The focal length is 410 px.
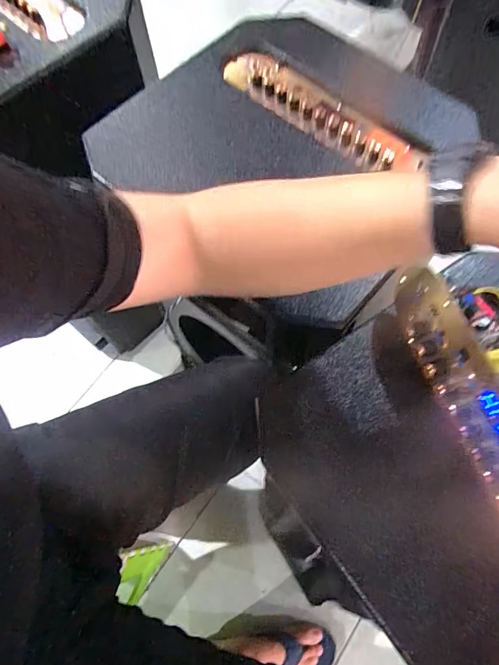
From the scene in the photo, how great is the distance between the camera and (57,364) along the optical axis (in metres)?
1.004

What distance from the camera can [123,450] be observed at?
1.690ft

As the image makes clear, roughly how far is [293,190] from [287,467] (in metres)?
0.529

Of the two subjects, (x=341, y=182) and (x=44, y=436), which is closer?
(x=341, y=182)

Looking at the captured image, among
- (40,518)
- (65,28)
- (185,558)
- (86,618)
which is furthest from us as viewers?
(185,558)

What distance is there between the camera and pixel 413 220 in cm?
24.9

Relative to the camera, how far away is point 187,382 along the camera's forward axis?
22.77 inches

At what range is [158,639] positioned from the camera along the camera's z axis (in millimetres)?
401

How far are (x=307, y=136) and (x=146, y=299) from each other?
0.302 m

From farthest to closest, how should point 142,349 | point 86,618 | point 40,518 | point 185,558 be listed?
point 142,349
point 185,558
point 40,518
point 86,618

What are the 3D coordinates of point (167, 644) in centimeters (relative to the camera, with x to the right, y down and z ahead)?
(-9.0, 33.9, 39.6)

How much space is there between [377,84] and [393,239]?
0.484m

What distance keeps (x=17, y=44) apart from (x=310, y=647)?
100.3 centimetres

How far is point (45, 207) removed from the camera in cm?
27.8

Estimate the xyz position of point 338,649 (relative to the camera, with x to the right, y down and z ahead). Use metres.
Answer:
(0.169, 0.605, 0.673)

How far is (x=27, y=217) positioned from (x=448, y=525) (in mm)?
643

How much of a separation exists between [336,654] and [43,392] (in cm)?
86.1

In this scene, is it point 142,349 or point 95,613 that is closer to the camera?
point 95,613

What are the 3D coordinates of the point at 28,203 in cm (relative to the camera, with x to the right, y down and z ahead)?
(-13.2, -7.4, 27.5)

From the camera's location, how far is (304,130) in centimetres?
52.0

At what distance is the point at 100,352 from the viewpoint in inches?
39.88

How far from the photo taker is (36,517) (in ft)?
1.449

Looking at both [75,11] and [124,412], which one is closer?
[124,412]
